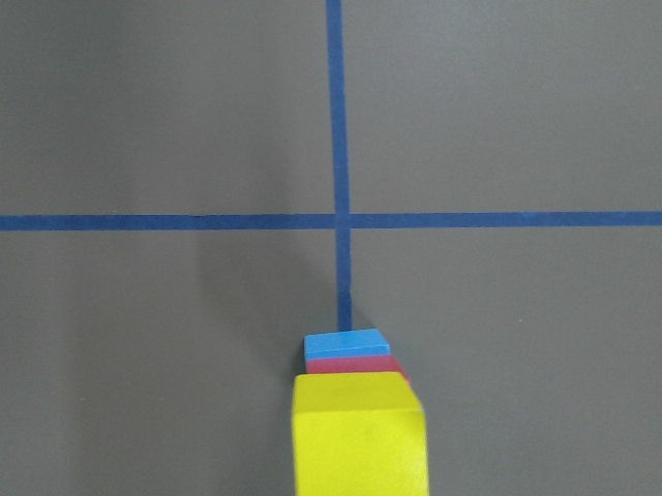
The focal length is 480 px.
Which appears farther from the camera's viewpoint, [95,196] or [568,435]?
[568,435]

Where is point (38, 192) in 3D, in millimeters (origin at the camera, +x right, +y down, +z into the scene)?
(-187, -37, 306)

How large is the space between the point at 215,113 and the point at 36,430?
239 mm

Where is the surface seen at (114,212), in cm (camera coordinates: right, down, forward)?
(-14.0, -2.4, 30.9)

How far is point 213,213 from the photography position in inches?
12.29

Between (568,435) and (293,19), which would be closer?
(293,19)

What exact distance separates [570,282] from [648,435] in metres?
0.123

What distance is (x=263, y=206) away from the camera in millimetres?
313

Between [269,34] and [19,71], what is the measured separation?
16.0cm

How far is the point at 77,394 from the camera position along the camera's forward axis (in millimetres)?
314

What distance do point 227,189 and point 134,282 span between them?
0.085 meters

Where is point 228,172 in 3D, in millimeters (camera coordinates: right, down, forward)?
(-67, -51, 311)

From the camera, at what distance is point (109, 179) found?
308 millimetres

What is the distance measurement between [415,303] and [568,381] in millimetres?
120

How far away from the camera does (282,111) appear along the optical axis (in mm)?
310

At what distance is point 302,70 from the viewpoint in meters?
0.309

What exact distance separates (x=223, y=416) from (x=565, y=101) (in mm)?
309

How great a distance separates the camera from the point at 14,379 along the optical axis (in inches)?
12.28

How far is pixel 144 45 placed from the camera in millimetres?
304

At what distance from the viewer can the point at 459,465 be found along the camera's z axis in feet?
1.078
